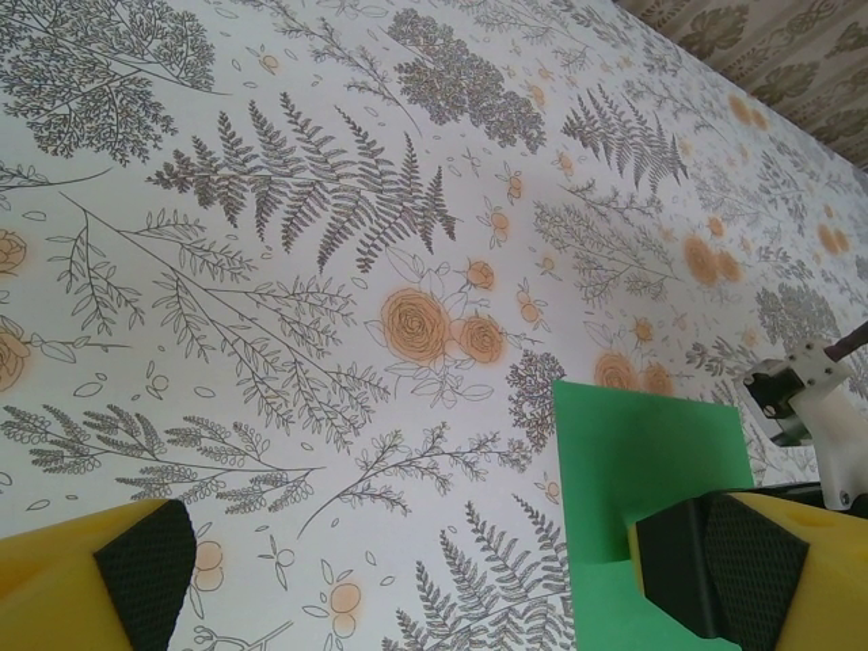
gap fingertips the sheet at pixel (638, 448) (millimetres): 272
